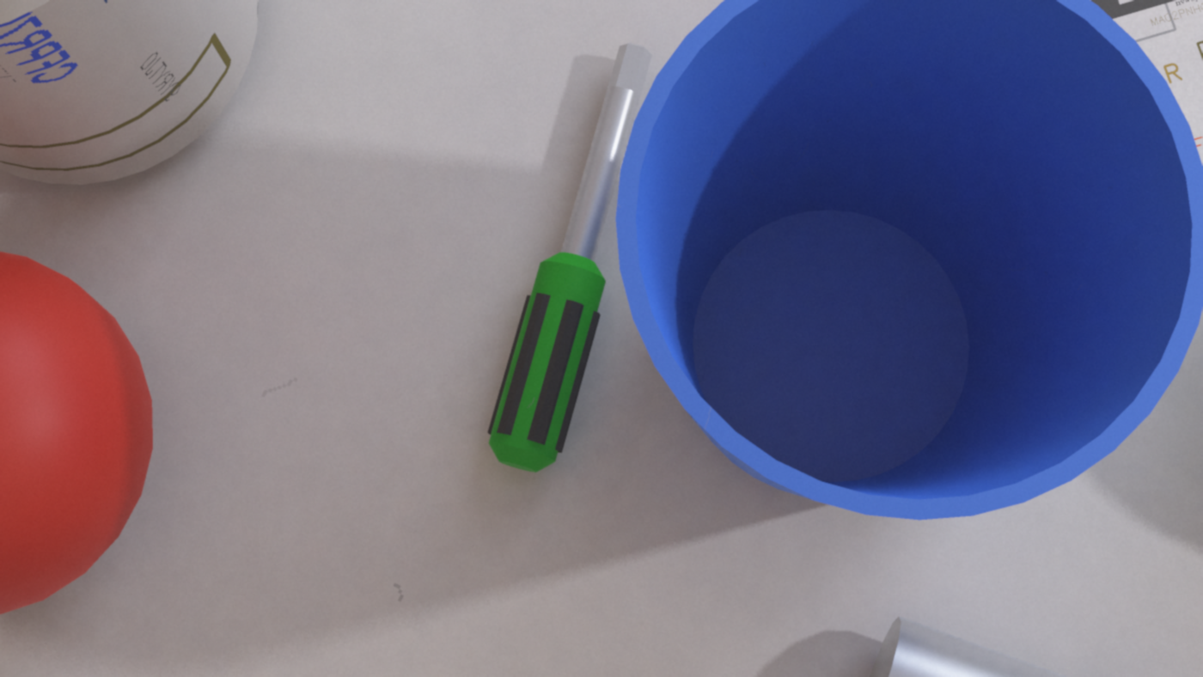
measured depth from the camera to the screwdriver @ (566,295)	39 centimetres
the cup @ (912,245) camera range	40 centimetres
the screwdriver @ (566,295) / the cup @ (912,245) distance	7 centimetres
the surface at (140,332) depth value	40 centimetres
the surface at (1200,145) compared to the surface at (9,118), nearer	the surface at (9,118)
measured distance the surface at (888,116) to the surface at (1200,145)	9 centimetres
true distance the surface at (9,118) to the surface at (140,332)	6 centimetres
